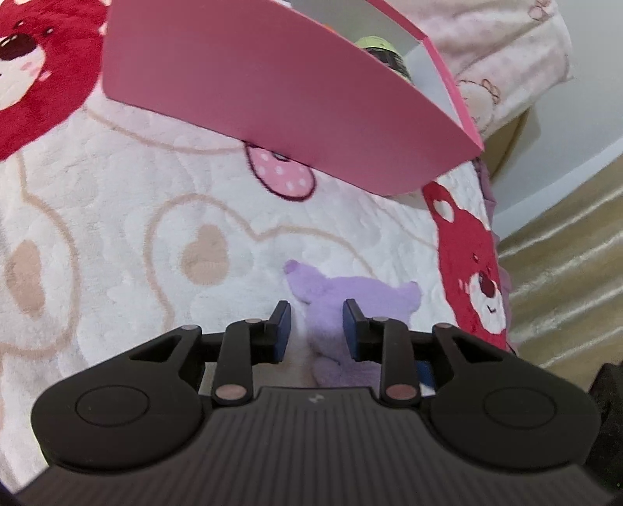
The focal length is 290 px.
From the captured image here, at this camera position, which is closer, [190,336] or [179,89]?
[190,336]

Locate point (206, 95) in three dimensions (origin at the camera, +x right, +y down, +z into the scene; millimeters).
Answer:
(-72, -99, 163)

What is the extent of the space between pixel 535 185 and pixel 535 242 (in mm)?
316

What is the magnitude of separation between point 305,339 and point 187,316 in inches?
2.86

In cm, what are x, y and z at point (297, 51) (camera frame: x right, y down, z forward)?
(-1.0, -11.0, 13.8)

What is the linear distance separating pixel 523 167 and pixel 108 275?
0.964 meters

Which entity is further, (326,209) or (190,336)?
(326,209)

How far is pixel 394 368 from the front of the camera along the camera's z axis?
70mm

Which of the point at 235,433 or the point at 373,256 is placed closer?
the point at 235,433

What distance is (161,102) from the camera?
16.2 cm

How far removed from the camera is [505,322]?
0.335 metres

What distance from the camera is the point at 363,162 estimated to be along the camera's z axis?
0.236m

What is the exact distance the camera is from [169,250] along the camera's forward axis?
0.480ft

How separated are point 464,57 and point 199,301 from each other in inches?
17.38

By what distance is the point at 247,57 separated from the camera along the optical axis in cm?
13.9

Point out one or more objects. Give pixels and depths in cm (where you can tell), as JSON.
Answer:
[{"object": "floor", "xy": [565, 253], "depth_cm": 51.4}, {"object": "pink box", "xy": [253, 86], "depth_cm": 16.0}, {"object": "green lid", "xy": [382, 51], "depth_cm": 26.2}, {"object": "plush", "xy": [362, 296]}]

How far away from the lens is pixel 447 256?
0.303 metres

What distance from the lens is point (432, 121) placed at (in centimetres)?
18.7
